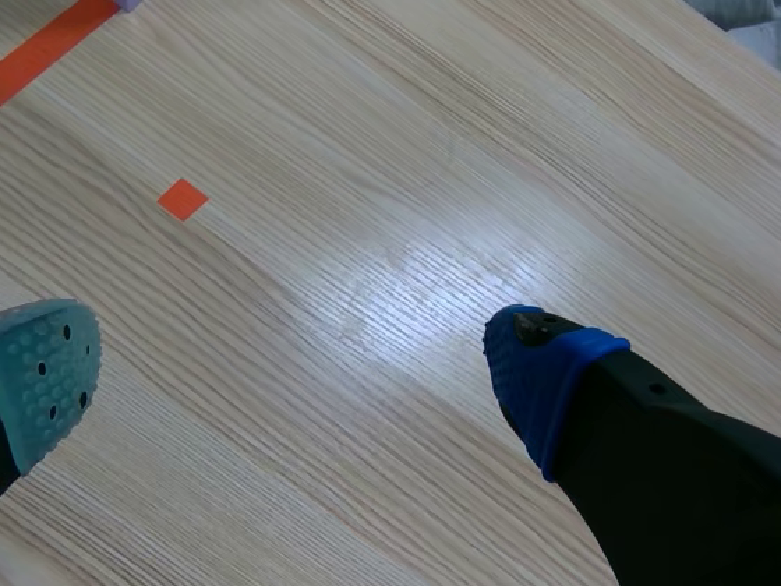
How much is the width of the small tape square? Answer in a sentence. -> The physical width of the small tape square comes out to 0.8 inches.
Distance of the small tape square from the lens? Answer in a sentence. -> The small tape square lies at roughly 11.9 inches from the camera.
